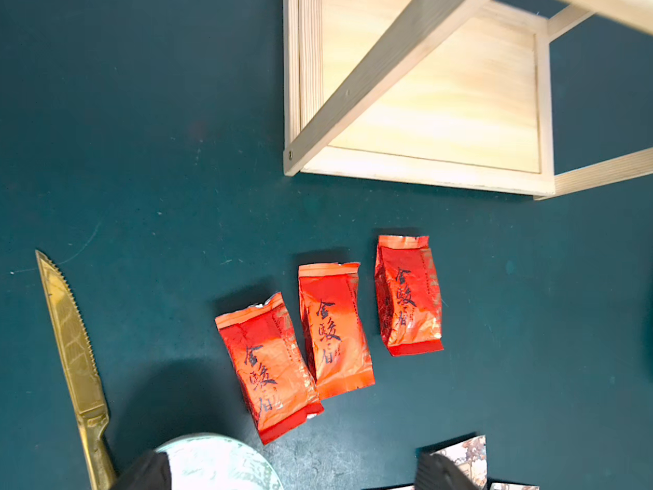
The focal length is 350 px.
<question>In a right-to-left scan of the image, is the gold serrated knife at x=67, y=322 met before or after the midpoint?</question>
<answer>After.</answer>
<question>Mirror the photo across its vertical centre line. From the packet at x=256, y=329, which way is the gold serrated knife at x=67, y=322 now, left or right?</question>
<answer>Right.</answer>
